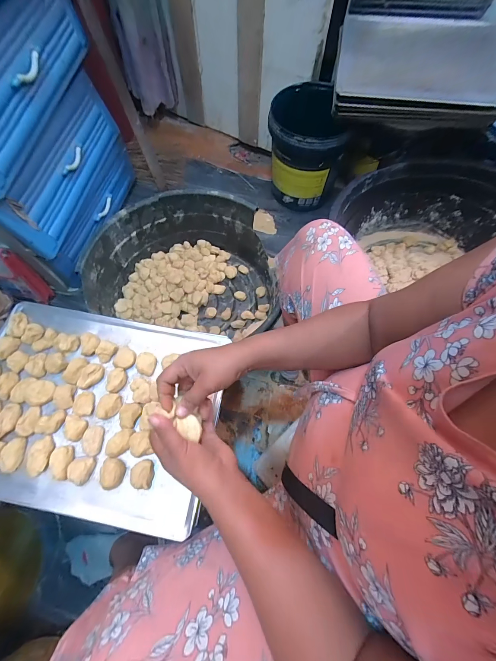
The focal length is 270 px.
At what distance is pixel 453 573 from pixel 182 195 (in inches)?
40.52

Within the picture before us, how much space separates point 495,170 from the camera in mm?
856

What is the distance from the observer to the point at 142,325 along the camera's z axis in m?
0.55

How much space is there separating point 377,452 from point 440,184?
1.04 meters

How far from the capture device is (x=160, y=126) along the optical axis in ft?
4.31

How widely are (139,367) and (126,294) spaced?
53.3cm

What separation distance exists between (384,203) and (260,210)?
0.47 m

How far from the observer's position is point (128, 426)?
0.46m

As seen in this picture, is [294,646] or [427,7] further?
[427,7]

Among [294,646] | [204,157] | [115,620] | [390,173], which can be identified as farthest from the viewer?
[204,157]

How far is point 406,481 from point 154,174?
49.88 inches

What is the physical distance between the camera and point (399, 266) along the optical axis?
91.3cm

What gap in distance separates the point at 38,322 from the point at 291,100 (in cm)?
101.5

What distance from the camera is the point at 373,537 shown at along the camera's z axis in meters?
0.21

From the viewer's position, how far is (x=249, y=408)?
32.72 inches

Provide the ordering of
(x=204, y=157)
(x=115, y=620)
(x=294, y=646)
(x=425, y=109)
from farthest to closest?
(x=204, y=157), (x=425, y=109), (x=115, y=620), (x=294, y=646)

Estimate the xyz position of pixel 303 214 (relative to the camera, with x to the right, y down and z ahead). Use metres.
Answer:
(0.230, -0.481, 1.134)

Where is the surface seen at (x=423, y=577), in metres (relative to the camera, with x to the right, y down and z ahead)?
(0.108, 0.152, 0.168)

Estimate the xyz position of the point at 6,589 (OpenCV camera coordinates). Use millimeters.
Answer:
(-490, 525, 554)

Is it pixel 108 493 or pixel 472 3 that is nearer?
pixel 108 493

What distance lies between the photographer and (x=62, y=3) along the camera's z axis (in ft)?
2.29

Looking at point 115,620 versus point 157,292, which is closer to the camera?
point 115,620

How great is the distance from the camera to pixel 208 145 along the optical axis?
51.51 inches
